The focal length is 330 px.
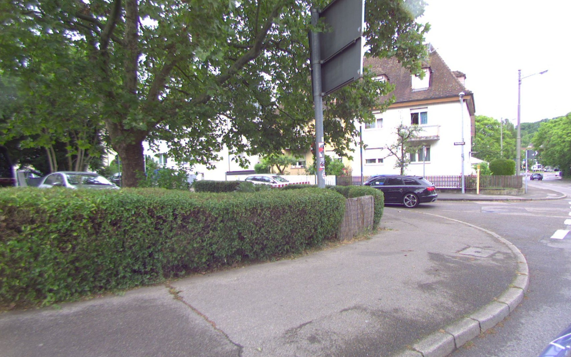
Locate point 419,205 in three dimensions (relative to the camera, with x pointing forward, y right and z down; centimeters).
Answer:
(1563, 644, 122)

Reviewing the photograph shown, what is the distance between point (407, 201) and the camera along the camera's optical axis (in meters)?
15.2

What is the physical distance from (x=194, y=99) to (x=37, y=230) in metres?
6.13

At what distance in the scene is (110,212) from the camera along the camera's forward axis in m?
3.59

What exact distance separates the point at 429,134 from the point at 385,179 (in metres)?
11.1

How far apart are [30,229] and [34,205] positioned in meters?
0.23

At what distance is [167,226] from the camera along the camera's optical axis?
418 cm

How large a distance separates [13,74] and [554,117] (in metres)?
89.7

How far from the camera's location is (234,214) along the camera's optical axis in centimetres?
457

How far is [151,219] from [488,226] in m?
9.59

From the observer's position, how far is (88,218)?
11.7 feet

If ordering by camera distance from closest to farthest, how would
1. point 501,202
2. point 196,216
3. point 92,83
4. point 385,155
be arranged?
1. point 196,216
2. point 92,83
3. point 501,202
4. point 385,155

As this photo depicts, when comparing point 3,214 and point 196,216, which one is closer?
point 3,214

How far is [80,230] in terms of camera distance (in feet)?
11.2

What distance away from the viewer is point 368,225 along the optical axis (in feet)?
24.4

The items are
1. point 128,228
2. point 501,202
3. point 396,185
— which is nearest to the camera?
point 128,228

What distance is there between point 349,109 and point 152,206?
628cm

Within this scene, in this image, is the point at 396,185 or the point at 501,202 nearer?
the point at 396,185

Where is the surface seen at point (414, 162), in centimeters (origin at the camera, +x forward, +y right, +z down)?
(2608, 1034, -120)

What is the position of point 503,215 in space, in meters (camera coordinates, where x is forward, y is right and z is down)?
(11.71, 7.87, 1.28)

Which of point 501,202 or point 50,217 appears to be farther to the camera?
point 501,202

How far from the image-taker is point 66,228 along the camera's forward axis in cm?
338

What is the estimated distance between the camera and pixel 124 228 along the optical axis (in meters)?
3.63
